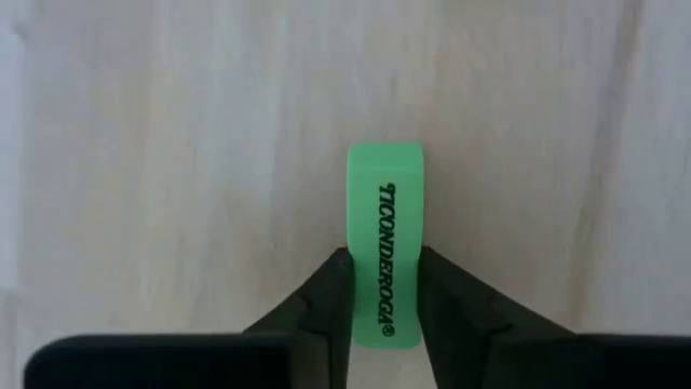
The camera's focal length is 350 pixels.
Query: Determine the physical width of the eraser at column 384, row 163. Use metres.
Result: 0.020 metres
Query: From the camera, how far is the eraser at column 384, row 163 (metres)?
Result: 0.095 metres
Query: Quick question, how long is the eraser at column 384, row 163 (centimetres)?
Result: 5.9 centimetres
